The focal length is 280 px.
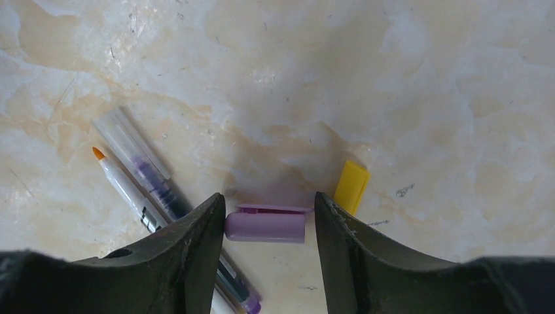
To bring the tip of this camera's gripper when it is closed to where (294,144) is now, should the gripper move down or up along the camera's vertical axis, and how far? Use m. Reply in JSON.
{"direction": "up", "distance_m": 0.028}

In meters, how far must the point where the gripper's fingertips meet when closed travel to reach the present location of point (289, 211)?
0.013

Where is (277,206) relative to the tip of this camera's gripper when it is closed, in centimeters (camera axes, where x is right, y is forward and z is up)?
(0.4, 0.2, -0.5)

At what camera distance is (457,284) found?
0.127 ft

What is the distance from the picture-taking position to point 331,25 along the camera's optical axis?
0.402 feet

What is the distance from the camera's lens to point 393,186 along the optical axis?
0.479 feet

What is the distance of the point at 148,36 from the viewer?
12.8cm

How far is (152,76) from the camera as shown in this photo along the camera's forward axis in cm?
13.4

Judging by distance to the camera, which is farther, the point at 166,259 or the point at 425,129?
the point at 425,129

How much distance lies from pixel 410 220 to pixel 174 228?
0.121 m

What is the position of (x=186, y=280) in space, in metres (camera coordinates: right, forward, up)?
(-0.025, 0.078, -0.034)

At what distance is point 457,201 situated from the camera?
0.482 feet

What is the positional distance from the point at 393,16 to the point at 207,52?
3.25 inches

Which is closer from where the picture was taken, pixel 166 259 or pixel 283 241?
pixel 166 259

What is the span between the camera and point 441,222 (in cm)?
15.2

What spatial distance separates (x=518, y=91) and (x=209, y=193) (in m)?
0.157

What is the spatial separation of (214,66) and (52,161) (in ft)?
0.350

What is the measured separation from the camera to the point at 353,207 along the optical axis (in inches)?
5.78

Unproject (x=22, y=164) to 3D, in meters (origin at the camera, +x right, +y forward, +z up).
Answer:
(-0.141, 0.155, -0.003)

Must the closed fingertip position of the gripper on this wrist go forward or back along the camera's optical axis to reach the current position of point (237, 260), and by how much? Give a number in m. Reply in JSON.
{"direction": "forward", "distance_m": 0.019}

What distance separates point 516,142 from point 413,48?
0.069 metres

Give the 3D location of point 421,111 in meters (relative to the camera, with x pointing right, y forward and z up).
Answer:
(0.068, 0.132, 0.022)

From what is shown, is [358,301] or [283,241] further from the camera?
[283,241]

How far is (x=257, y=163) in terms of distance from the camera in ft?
0.480
